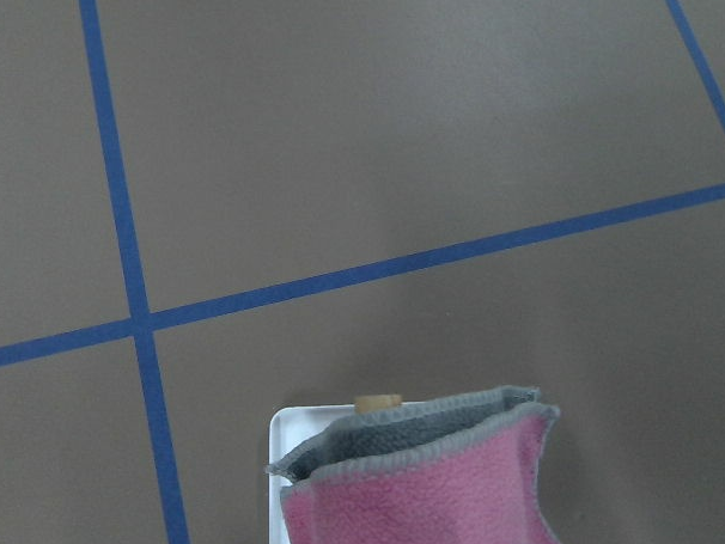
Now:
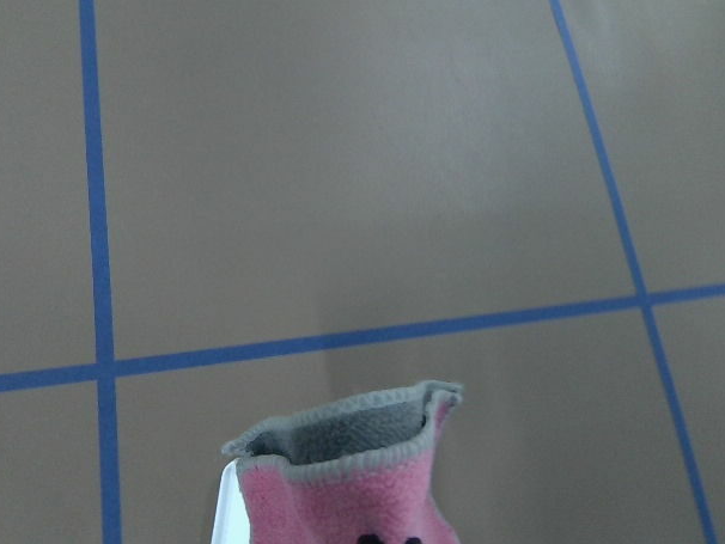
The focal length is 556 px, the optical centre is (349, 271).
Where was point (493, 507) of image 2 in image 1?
[601, 438]
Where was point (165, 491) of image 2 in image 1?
[223, 450]
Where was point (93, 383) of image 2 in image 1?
[130, 339]
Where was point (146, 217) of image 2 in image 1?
[166, 155]
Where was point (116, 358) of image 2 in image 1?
[151, 310]
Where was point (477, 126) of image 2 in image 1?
[529, 9]
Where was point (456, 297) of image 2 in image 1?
[527, 204]
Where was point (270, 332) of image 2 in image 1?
[318, 266]
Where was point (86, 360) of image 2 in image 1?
[118, 316]
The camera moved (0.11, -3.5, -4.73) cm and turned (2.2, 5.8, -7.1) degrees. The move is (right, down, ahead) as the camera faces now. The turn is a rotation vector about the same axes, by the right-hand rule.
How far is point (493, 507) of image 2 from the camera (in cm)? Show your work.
Same point in image 1: (601, 438)
Lens distortion: small
Without the rotation = (601, 438) rotated by (-2.2, -5.8, 7.1) degrees = (516, 481)
Shift in y = 481 − 507 = -26 px
Pixels from centre = 481 − 271 = 210 px
Depth = (focal length × move down − pixels from centre × move ahead) / shift = (556 × (-3.5) − 210 × (-4.73)) / (-26) = (-1946 − (-993.3)) / (-26) = -952.7 / (-26) = 36.6 cm
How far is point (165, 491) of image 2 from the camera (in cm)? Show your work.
Same point in image 1: (223, 450)
Lens distortion: small
Without the rotation = (223, 450) rotated by (-2.2, -5.8, 7.1) degrees = (137, 458)
Shift in y = 458 − 491 = -33 px
Pixels from centre = 458 − 271 = 187 px
Depth = (focal length × move down − pixels from centre × move ahead) / shift = (556 × (-3.5) − 187 × (-4.73)) / (-33) = (-1946 − (-884.51)) / (-33) = -1061.49 / (-33) = 32.2 cm
